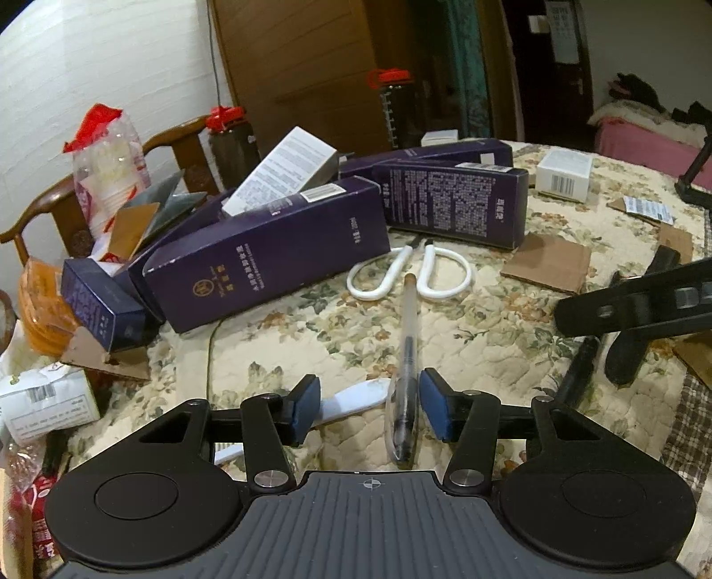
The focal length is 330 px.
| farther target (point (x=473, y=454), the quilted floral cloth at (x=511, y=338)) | The quilted floral cloth at (x=511, y=338). |
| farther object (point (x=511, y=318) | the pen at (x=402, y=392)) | Point (x=511, y=318). |
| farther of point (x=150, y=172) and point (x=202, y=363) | Point (x=150, y=172). |
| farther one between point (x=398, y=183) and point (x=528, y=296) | Point (x=398, y=183). |
